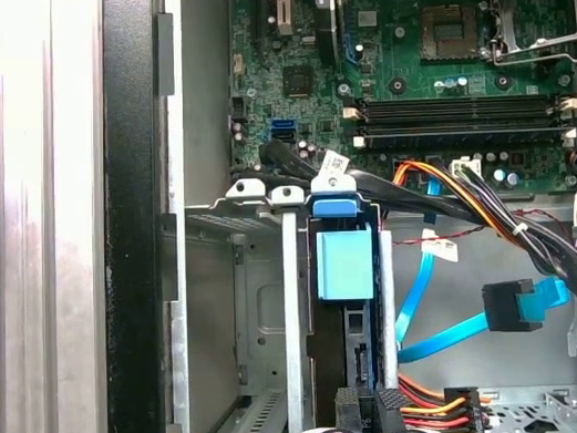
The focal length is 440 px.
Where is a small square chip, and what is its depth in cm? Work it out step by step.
Location: (299, 74)
Endpoints: (297, 65), (297, 96)
Apparent size = 96 - 65 = 31 px
Physical size ~ 2.3 cm
Depth = focal length * physical size / apparent size = 440 * 2.3 / 31 = 32.6 cm
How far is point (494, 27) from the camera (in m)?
0.312
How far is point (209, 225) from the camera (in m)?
0.248
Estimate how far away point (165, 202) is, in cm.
16.1
